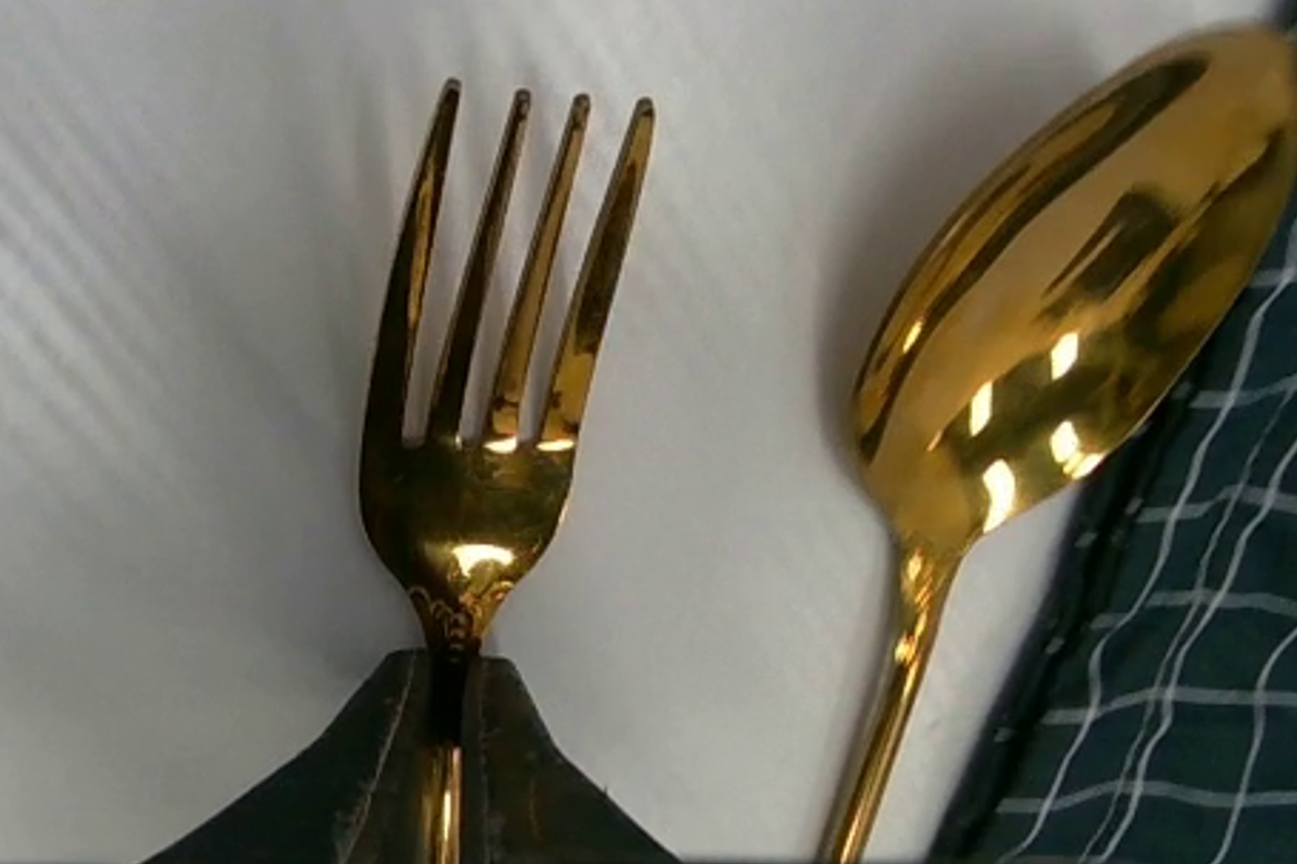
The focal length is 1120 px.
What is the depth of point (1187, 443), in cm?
14.3
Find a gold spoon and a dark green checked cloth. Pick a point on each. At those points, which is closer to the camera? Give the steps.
Gold spoon: pixel (1070, 289), depth ≈ 11.4 cm
Dark green checked cloth: pixel (1210, 739), depth ≈ 16.8 cm
Depths: 11.4 < 16.8
Answer: gold spoon
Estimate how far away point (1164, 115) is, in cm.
10.5
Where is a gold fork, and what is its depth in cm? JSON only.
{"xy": [463, 511], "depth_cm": 13.1}
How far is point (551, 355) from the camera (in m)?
0.130
